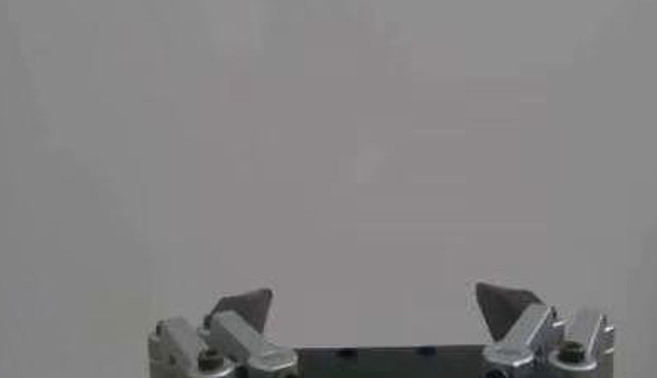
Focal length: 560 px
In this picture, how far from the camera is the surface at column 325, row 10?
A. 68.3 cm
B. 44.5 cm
A.
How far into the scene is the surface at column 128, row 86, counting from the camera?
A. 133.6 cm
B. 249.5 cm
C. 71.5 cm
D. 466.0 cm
C.
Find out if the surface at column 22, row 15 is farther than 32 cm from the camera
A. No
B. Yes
B.
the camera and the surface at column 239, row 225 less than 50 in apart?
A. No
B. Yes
B.
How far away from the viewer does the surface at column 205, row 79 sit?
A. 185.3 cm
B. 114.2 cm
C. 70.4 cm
C.
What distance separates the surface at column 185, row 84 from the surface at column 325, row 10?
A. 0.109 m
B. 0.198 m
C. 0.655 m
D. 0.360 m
B.
